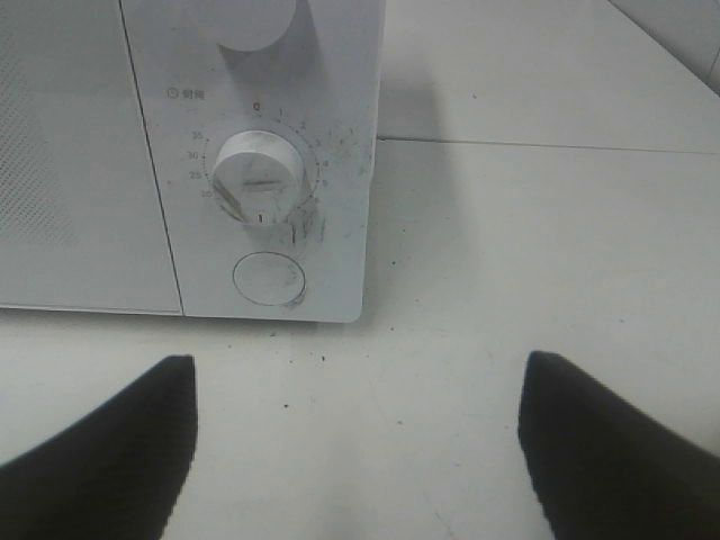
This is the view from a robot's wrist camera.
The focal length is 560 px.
1. If objects in the photo were listed from top to bottom, which of the timer knob seen at x=259, y=171 or the button seen at x=268, y=278 would come later?
The button
2. If a horizontal line swept down the image from its top edge, which would it touch first, the button seen at x=268, y=278 or the timer knob seen at x=259, y=171?
The timer knob
